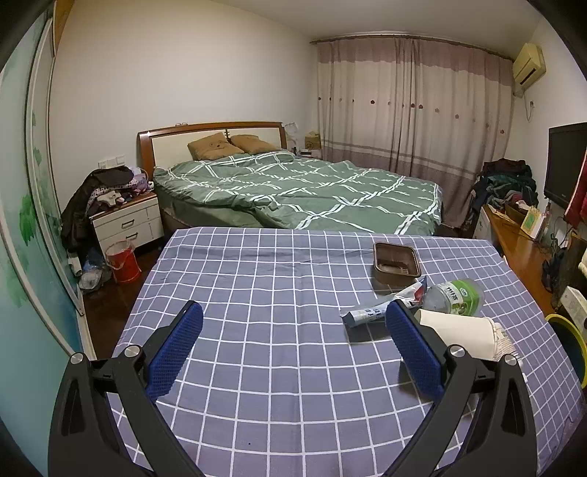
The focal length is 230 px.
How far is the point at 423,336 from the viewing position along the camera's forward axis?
7.0 centimetres

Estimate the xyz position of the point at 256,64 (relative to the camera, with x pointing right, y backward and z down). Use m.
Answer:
(-0.434, -2.133, -2.197)

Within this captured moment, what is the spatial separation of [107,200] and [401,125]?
3.229 meters

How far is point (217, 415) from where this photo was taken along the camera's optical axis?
0.437ft

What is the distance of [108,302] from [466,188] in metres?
3.704

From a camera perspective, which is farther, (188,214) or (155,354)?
(188,214)

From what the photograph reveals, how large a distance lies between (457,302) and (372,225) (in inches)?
27.85

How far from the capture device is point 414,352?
72mm

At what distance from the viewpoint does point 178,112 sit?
5.673 ft

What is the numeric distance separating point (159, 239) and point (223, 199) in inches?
37.72

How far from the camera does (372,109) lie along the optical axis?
8.319 ft

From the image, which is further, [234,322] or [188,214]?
[188,214]

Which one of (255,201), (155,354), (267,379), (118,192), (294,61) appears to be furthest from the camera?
(294,61)

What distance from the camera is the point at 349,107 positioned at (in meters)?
2.716

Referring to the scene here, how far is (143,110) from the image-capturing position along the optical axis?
1459 millimetres

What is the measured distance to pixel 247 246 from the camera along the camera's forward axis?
34.1 centimetres

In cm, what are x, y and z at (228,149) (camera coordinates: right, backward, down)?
(-62.7, -204.1, -92.1)

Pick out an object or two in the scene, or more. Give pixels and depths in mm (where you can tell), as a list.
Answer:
- bed [312,191]: 1274 mm
- white paper cup [462,336]: 133 mm
- brown tray [396,264]: 313 mm
- purple tablecloth [278,367]: 181 mm
- clear bottle [455,296]
